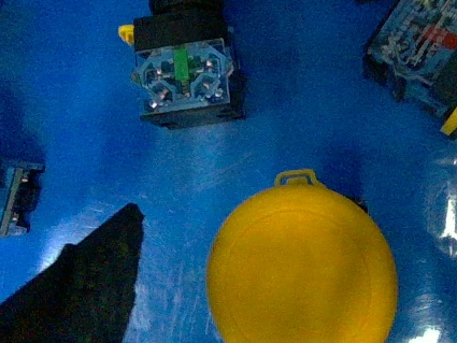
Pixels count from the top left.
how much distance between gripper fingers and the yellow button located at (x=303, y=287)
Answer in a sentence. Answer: The gap is 2.4cm.
